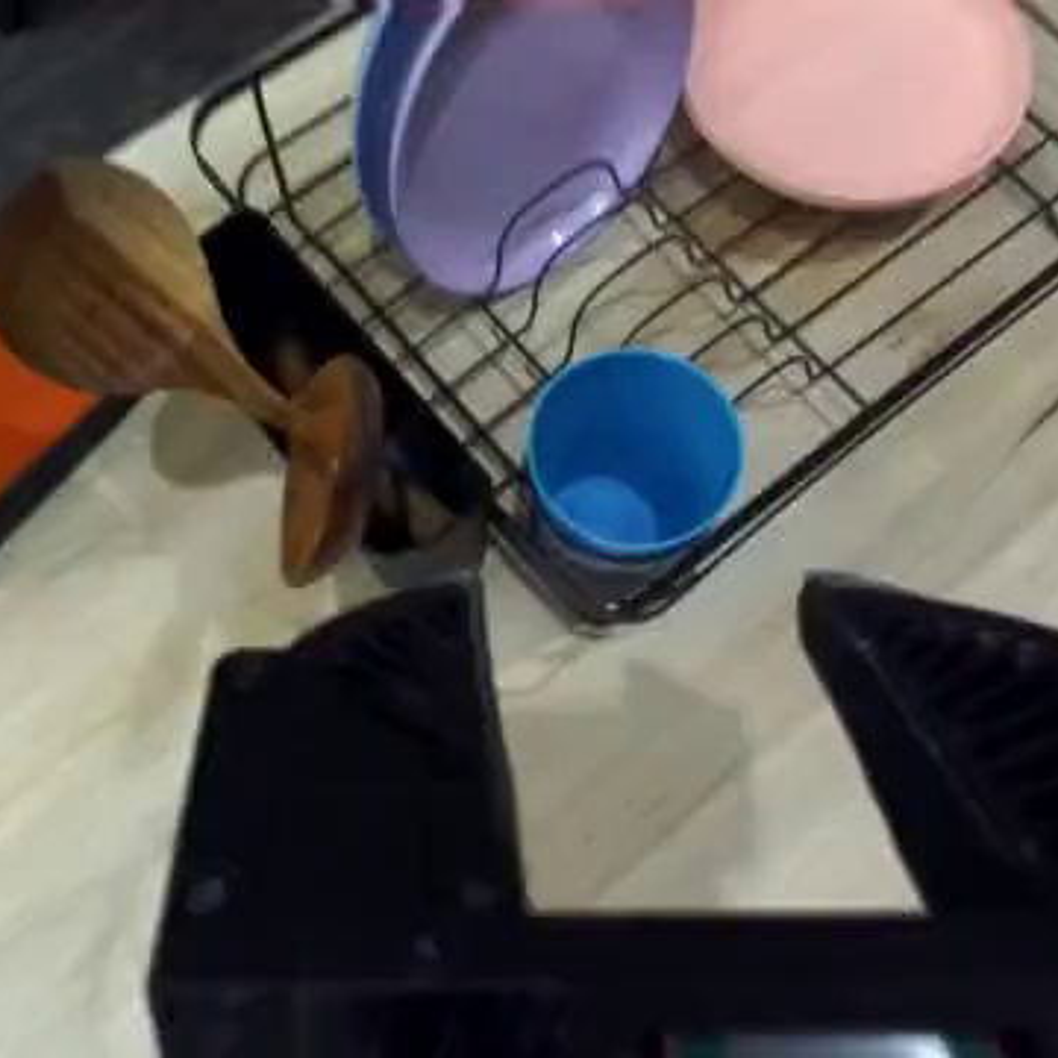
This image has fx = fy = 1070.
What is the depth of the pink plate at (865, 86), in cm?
52.7
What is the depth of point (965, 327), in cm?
54.5
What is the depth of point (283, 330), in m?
0.449
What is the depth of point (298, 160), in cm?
58.1
